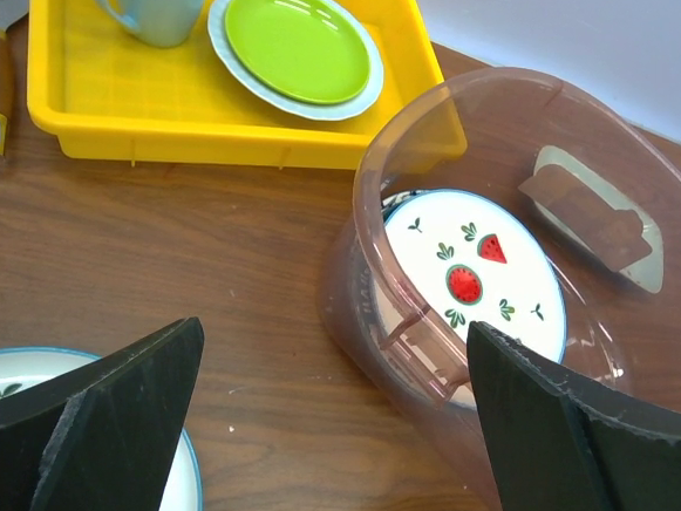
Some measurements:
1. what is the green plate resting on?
a larger pale plate
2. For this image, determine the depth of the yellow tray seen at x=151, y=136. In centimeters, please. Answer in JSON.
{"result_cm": 34.0}
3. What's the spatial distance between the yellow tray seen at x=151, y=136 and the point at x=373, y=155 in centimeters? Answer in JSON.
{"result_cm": 17.4}
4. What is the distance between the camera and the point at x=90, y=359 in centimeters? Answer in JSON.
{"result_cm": 29.7}
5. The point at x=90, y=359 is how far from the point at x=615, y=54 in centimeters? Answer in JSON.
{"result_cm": 77.2}
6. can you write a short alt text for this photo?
a gripper's view of a wooden table with dishes in a yellow tray and a see-through bin.
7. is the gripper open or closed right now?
it's open, with a wide gap between its two dark fingers.
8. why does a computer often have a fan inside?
it blows air through to keep parts like the processor from overheating.
